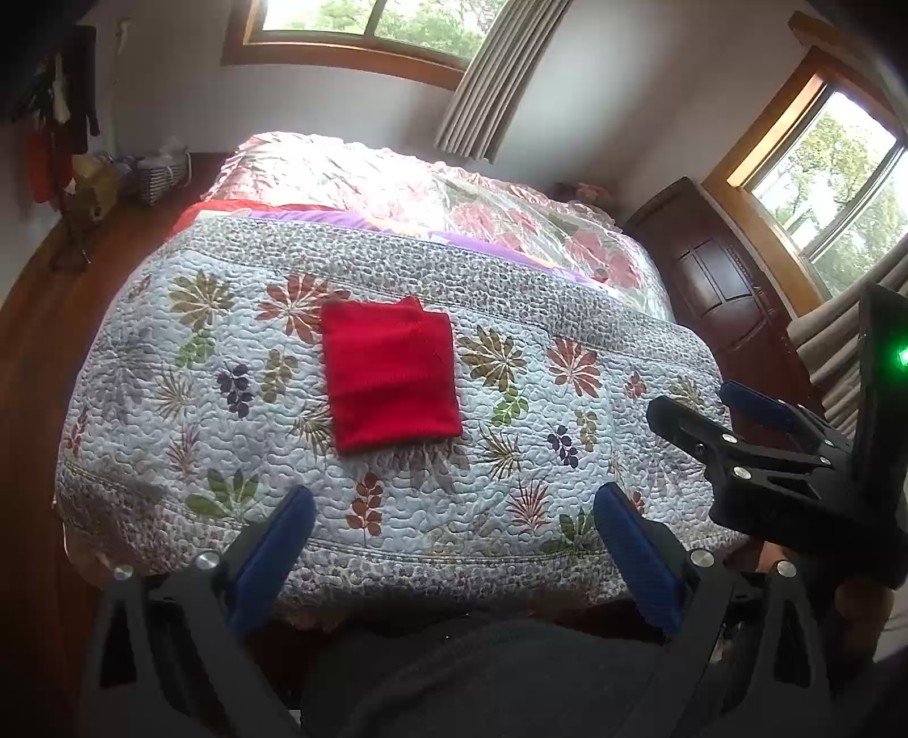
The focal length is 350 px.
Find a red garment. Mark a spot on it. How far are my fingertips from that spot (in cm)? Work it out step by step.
Where the fingertips would meet: at (455, 477), depth ≈ 13.1 cm
Red garment: at (391, 374), depth ≈ 55.9 cm
Forward = object depth - fingertip depth = 55.9 - 13.1 = 42.8 cm
Right of the fingertips ≈ -10.5 cm
Down from the fingertips ≈ -5.5 cm
Straight-line distance = √(forward² + right² + down²) = √(42.8² + (-10.5)² + (-5.5)²) = 44.4 cm
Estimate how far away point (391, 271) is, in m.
0.66
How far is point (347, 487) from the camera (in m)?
0.47
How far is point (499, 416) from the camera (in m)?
0.61
